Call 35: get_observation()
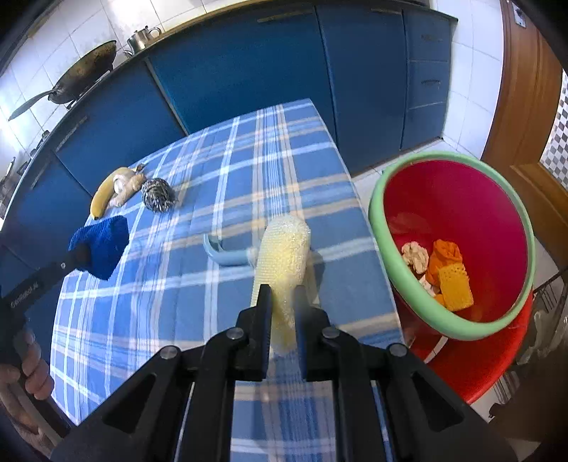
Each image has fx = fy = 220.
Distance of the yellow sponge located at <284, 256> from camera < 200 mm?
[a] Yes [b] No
[a]
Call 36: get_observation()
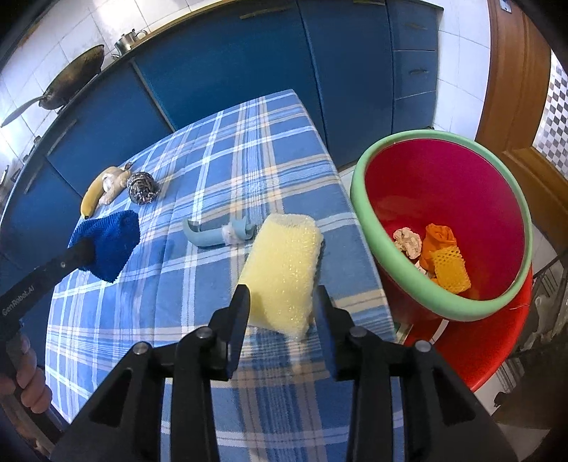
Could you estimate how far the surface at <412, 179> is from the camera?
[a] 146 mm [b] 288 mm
[b]
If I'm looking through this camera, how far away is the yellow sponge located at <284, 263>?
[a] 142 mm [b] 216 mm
[a]
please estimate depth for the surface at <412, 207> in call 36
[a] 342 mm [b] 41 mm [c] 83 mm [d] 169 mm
[a]
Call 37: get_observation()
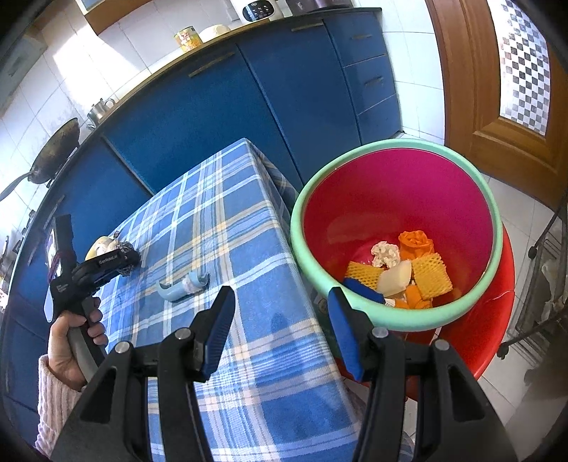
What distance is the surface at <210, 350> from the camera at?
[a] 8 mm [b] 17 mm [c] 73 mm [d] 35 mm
[c]
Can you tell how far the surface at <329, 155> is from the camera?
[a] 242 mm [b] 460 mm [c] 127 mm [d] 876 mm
[d]
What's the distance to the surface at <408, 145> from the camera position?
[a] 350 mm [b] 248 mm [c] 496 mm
[b]
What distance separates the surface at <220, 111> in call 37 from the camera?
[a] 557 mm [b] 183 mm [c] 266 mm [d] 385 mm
[a]
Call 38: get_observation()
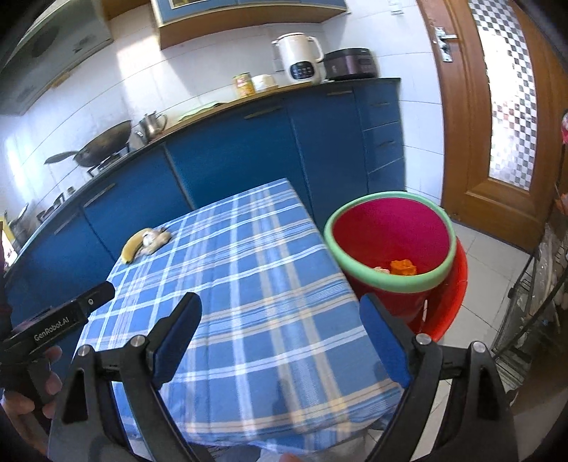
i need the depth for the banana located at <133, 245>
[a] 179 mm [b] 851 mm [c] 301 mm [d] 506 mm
[d]
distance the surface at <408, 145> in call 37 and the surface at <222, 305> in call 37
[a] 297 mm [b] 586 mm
[a]
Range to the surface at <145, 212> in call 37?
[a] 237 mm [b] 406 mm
[b]
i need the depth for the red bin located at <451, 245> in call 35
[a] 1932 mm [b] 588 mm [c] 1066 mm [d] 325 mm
[d]
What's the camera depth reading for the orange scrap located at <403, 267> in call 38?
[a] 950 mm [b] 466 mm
[b]
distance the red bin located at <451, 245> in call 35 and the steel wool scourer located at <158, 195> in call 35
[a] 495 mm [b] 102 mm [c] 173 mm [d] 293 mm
[a]
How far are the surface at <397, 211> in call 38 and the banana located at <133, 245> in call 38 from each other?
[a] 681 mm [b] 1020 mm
[a]
